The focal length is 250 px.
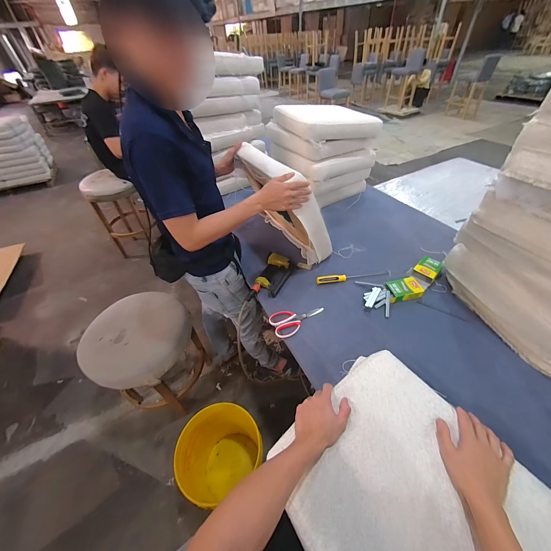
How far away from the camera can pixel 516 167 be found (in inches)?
24.08

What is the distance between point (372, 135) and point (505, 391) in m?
1.21

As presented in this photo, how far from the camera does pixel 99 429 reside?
1400 mm

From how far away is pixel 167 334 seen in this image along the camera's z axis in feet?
3.51

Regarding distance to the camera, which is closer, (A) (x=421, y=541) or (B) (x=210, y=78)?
(A) (x=421, y=541)

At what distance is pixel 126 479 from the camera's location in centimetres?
123.3

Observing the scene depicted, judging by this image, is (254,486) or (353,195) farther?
(353,195)

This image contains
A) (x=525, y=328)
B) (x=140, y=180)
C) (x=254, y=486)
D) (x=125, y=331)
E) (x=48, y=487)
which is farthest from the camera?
(x=48, y=487)

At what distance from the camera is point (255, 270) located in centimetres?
108.3

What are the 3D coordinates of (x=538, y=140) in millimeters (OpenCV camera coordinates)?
(602, -309, 569)

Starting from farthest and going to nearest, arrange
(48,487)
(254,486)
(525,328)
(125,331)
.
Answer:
(48,487) > (125,331) > (525,328) > (254,486)

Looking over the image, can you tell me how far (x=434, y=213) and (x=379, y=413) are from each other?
1.49 metres

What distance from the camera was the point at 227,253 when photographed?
97.5cm

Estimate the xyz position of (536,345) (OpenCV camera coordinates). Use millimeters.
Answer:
(752, 201, 715)

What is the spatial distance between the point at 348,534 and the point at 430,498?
0.17 metres

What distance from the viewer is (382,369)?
2.093 feet

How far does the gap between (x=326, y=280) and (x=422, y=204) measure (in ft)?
4.07

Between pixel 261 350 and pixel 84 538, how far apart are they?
3.585ft

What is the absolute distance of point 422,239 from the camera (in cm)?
117.5

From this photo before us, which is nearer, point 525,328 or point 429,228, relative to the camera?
point 525,328

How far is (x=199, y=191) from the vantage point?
73.7 centimetres

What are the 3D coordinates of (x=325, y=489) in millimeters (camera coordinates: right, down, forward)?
(99, 419, 487)

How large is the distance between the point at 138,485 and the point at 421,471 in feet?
4.52
